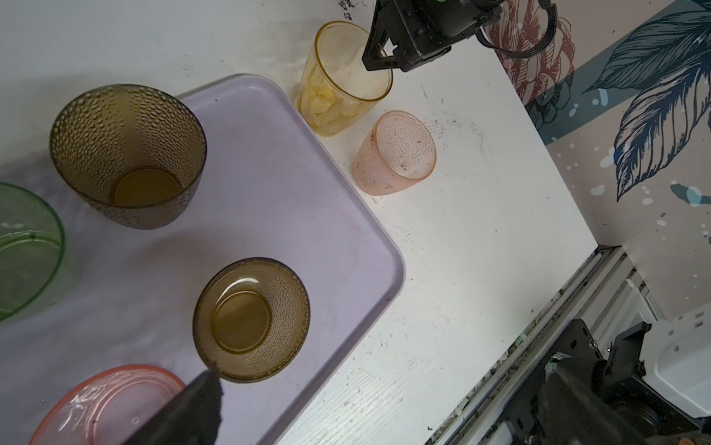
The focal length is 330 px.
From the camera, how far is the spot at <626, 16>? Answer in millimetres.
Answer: 450 mm
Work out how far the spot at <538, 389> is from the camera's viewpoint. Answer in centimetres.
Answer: 40.7 cm
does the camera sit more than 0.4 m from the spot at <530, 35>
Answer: Yes
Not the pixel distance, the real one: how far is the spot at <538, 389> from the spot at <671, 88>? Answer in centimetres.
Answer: 44.3 cm
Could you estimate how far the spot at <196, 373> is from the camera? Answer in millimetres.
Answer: 282 mm
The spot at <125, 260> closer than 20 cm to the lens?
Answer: No
